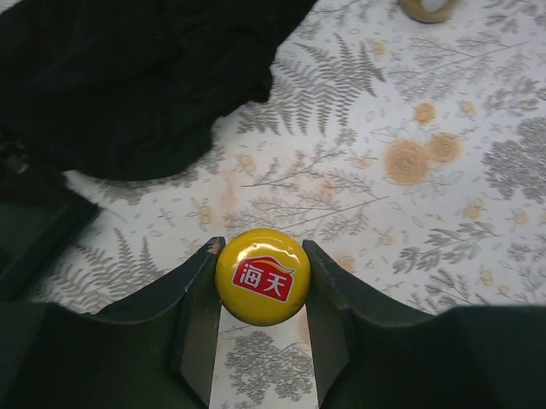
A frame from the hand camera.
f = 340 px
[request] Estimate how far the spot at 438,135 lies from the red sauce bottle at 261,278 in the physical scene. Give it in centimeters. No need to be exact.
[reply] About 29 cm.
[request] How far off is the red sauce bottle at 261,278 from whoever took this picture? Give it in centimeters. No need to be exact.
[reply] Looks like 11 cm.
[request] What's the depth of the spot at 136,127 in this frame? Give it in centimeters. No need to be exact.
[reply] It's about 29 cm away.
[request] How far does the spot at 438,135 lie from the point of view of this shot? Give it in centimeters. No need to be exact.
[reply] Approximately 33 cm.
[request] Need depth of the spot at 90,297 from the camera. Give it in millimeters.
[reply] Somewhere near 290 mm.
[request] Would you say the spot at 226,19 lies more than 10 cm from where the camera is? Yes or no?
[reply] Yes.
